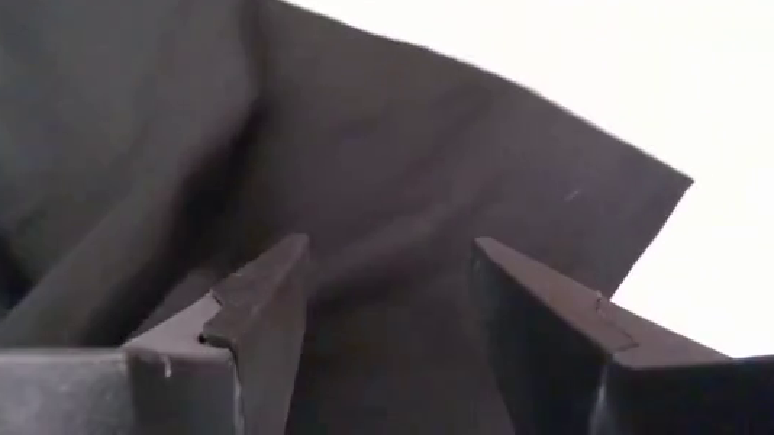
From the look of it, the black garment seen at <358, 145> is 19.8 centimeters from the camera.
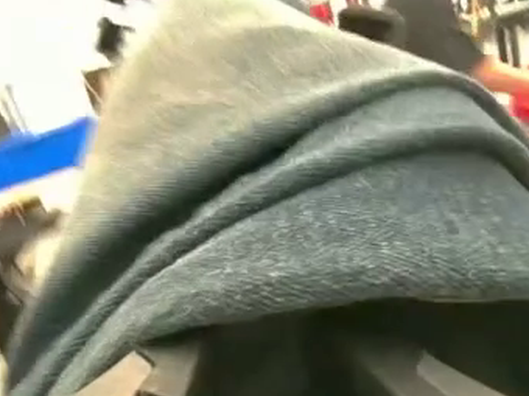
From the look of it, the cloth seen at <322, 190> is 8.3 centimeters from the camera.
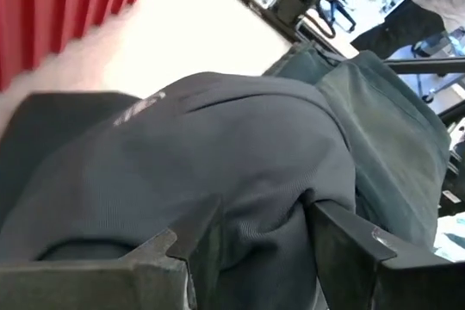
From the look of it, the cloth seen at <394, 129> is 38.5 centimeters from the camera.
